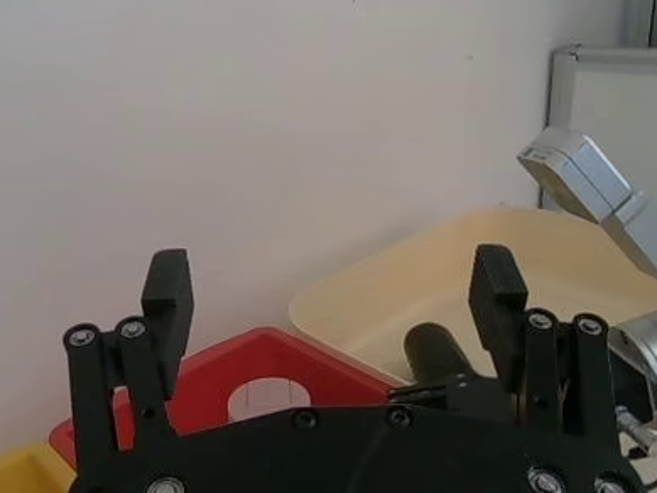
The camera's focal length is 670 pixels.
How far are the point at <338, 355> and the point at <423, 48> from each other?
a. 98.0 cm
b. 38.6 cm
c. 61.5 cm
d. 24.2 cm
b
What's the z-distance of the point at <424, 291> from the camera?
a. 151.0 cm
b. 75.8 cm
b
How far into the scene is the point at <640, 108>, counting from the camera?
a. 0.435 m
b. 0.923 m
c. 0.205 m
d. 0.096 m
b
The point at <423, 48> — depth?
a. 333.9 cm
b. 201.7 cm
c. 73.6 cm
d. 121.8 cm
c
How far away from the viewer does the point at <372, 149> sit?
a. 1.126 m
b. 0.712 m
b
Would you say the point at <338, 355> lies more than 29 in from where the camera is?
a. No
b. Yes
a
